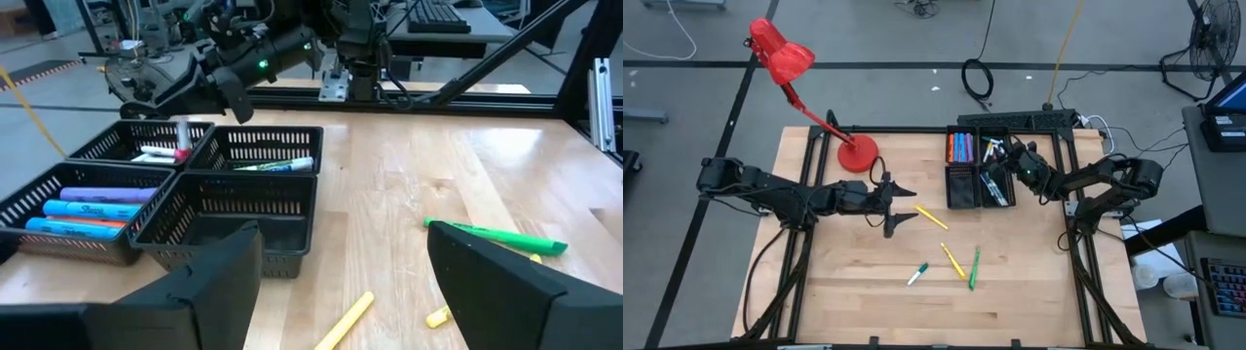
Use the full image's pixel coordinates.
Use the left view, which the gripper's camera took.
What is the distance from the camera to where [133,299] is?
6.0cm

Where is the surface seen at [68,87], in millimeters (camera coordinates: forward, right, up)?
(3126, -2472, 908)

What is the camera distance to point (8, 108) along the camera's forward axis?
2.731 meters

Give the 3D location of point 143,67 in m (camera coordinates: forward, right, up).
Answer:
(2.087, -1.139, 0.747)

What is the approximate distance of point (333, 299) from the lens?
279 millimetres

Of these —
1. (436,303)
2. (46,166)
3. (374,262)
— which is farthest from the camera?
(46,166)

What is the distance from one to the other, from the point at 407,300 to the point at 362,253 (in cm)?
6.3

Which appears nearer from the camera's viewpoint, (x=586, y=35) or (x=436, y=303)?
(x=436, y=303)

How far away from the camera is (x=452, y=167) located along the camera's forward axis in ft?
1.434

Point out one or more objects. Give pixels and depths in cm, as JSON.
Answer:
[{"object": "blue marker", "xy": [85, 207], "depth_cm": 33.4}]

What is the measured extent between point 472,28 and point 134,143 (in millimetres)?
847

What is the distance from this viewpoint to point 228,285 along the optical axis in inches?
2.95

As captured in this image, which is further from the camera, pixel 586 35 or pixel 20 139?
pixel 20 139

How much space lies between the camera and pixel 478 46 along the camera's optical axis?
31.15 inches

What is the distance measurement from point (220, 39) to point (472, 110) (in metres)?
0.447

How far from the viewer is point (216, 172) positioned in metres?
0.349

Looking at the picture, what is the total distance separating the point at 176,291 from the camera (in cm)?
6.2

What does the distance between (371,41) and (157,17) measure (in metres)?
4.168
